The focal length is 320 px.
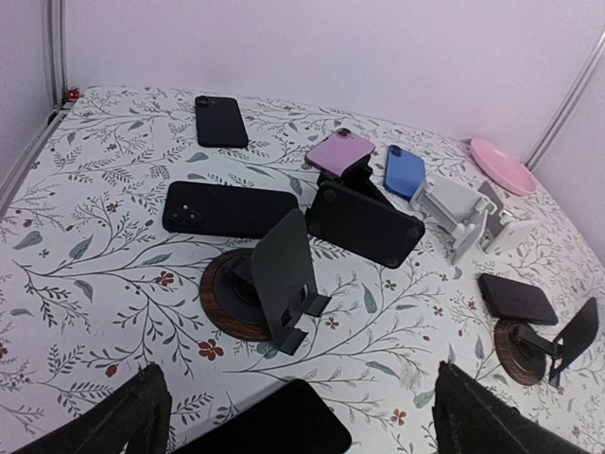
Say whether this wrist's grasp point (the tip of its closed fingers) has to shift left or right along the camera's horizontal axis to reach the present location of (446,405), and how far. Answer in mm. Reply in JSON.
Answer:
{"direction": "right", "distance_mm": 45}

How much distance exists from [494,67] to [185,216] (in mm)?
709

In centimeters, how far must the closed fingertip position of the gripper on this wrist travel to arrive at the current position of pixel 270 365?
15.7

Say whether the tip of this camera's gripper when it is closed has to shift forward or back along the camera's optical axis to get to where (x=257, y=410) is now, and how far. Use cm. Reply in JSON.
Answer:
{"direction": "forward", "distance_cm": 10.6}

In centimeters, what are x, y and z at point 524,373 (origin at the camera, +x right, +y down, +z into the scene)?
(25.4, 17.0, 27.6)

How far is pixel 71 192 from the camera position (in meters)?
0.294

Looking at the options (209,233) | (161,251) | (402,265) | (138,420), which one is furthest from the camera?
(402,265)

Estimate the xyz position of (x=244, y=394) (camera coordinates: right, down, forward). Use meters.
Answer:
(-0.041, 0.128, 0.214)

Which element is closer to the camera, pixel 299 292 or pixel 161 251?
pixel 299 292

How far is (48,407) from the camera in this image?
6.11 inches

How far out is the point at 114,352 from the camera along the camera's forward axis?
20.4cm

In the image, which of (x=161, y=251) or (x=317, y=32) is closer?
(x=161, y=251)

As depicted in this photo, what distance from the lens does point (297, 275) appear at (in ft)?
0.826

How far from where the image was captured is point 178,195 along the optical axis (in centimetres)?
32.5

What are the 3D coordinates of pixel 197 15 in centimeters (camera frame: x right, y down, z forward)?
(-16.5, -33.3, 42.8)

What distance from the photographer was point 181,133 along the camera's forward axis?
1.374 ft

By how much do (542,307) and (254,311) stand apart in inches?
15.70

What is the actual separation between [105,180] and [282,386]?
28.8 centimetres

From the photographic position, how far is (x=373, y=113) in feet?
2.075

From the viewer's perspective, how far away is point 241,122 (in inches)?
18.44

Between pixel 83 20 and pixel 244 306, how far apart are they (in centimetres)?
51.7

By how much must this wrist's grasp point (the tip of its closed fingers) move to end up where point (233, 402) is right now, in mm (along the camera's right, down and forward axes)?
(-49, 79, 114)

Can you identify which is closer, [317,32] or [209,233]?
[209,233]

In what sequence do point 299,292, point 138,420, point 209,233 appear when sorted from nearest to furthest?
point 138,420 → point 299,292 → point 209,233

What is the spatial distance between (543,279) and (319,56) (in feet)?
1.783

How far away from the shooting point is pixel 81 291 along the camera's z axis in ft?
0.746

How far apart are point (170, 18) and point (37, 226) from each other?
14.84 inches
